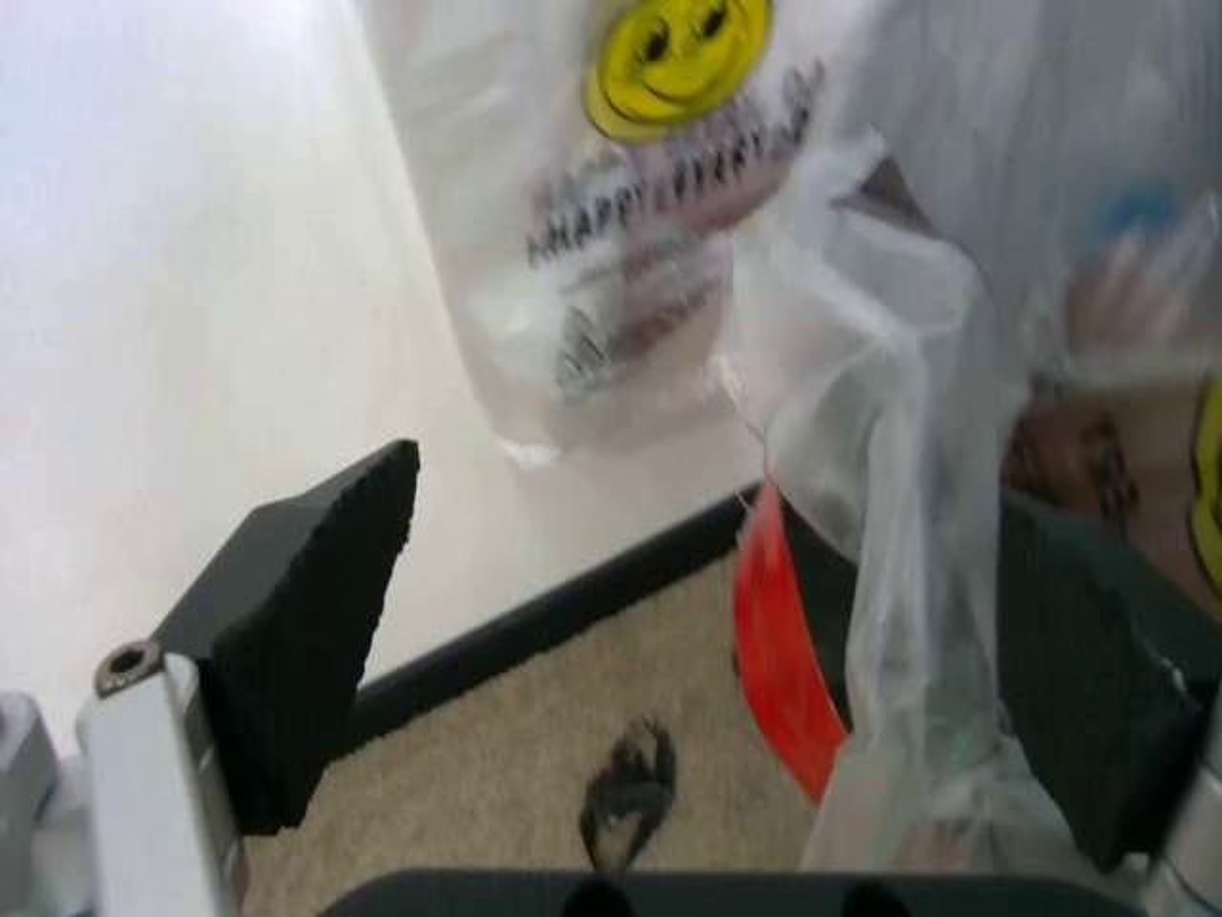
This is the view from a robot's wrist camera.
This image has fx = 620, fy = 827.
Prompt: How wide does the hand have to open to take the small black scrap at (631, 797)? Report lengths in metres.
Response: roughly 0.061 meters

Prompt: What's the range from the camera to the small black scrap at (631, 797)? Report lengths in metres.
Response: 0.498 meters.

